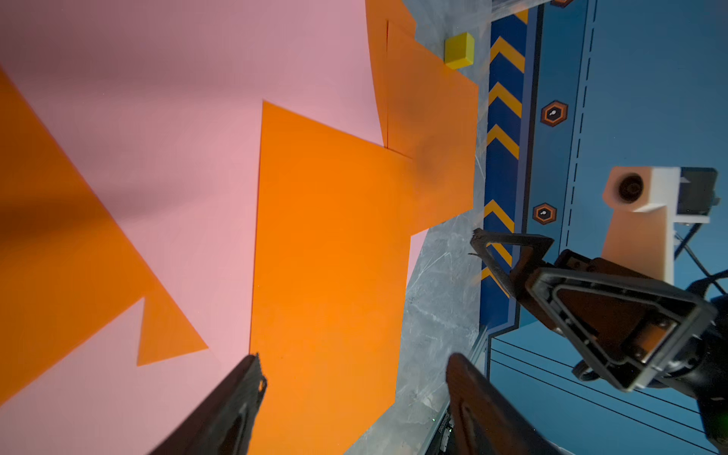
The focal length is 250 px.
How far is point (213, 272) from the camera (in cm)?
14.9
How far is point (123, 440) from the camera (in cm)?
12.5
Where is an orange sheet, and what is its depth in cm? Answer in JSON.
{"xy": [332, 240], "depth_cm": 22.0}
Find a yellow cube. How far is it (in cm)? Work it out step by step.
Location: (458, 44)
Edge pixels: (444, 50), (474, 50)
Size in pixels = 474 - 444 = 30 px
Actual size ~ 3.8 cm
Distance from the camera = focal length * actual size / size in pixels = 250 * 3.8 / 30 = 31.7 cm
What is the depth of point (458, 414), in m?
0.09
